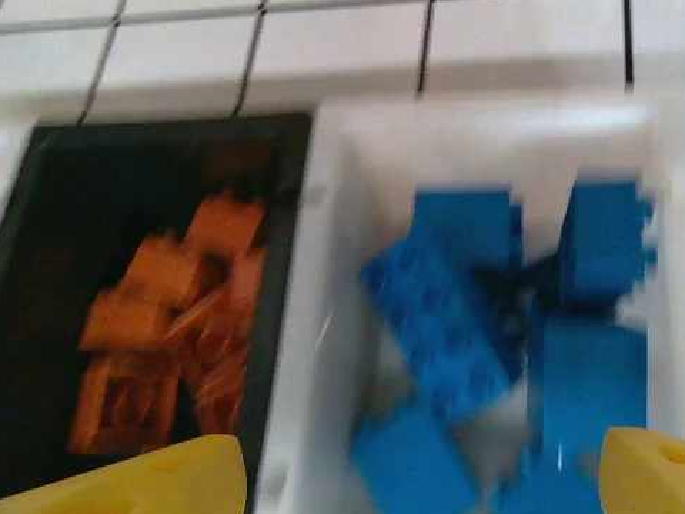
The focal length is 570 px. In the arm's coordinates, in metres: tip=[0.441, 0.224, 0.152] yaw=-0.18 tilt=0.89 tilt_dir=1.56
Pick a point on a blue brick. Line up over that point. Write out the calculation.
Blue brick: at (417, 477)
Where the gripper would land: (481, 479)
Offset right in the picture: about -0.021 m
Offset up in the picture: about 0.000 m
Picture right, in the arm's axes = (cos(yaw), sin(yaw)) = (cos(-0.18), sin(-0.18)) = (0.984, -0.179)
Picture up, in the arm's axes = (-sin(yaw), cos(yaw)) = (0.179, 0.984)
Move = offset right * picture right + offset up * picture up = -0.021 * (0.984, -0.179) + 0.000 * (0.179, 0.984) = (-0.021, 0.004) m
New position = tip + move = (0.441, 0.224) + (-0.021, 0.004) = (0.420, 0.228) m
Length of the move = sqrt((-0.021)^2 + 0.004^2) = 0.021 m
Lined up before the move (within 0.02 m)? 0.021 >= 0.02, so no
